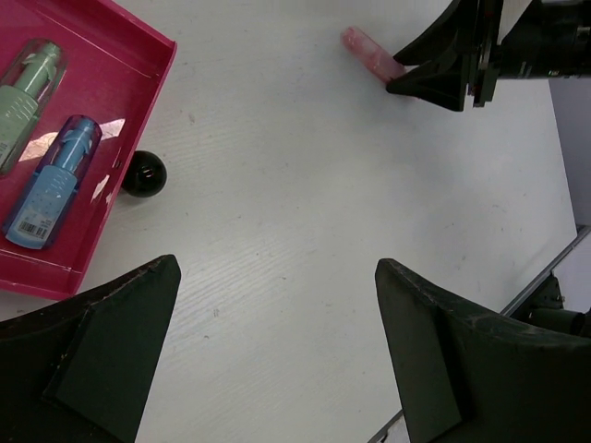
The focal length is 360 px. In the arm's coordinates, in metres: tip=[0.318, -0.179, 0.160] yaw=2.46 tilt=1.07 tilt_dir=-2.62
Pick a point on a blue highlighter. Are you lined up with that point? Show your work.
Blue highlighter: pixel (33, 223)
Going straight down, the gripper lands at: (177, 259)
Gap right in the image: about -0.088 m
Gap up in the image: about 0.021 m
Image right, in the arm's axes = (cos(yaw), sin(yaw)) = (cos(2.46), sin(2.46)) = (-0.777, 0.630)
Image up, in the arm's axes = (-sin(yaw), cos(yaw)) = (-0.630, -0.777)
Move = gap right * image right + gap up * image up = -0.088 * (-0.777, 0.630) + 0.021 * (-0.630, -0.777) = (0.055, -0.072) m
Target = tip + move = (0.318, -0.179) + (0.055, -0.072) = (0.373, -0.251) m
Length of the move = sqrt(0.055^2 + (-0.072)^2) = 0.091 m
Lined up (within 0.02 m)? 0.091 >= 0.02, so no
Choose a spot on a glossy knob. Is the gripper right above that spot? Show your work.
Glossy knob: pixel (144, 180)
Going straight down, the gripper lands at: (177, 259)
Gap right in the image: about -0.032 m
Gap up in the image: about 0.050 m
Image right, in the arm's axes = (cos(yaw), sin(yaw)) = (cos(2.46), sin(2.46)) = (-0.777, 0.630)
Image up, in the arm's axes = (-sin(yaw), cos(yaw)) = (-0.630, -0.777)
Move = gap right * image right + gap up * image up = -0.032 * (-0.777, 0.630) + 0.050 * (-0.630, -0.777) = (-0.007, -0.059) m
Target = tip + move = (0.318, -0.179) + (-0.007, -0.059) = (0.311, -0.238) m
Length of the move = sqrt((-0.007)^2 + (-0.059)^2) = 0.059 m
Lined up (within 0.02 m)? 0.059 >= 0.02, so no
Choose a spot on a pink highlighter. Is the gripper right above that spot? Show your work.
Pink highlighter: pixel (374, 57)
Going straight down, the gripper lands at: (177, 259)
Gap right in the image: about 0.192 m
Gap up in the image: about 0.206 m
Image right, in the arm's axes = (cos(yaw), sin(yaw)) = (cos(2.46), sin(2.46)) = (-0.777, 0.630)
Image up, in the arm's axes = (-sin(yaw), cos(yaw)) = (-0.630, -0.777)
Move = gap right * image right + gap up * image up = 0.192 * (-0.777, 0.630) + 0.206 * (-0.630, -0.777) = (-0.279, -0.039) m
Target = tip + move = (0.318, -0.179) + (-0.279, -0.039) = (0.039, -0.218) m
Length of the move = sqrt((-0.279)^2 + (-0.039)^2) = 0.282 m
Lined up (within 0.02 m)? 0.282 >= 0.02, so no
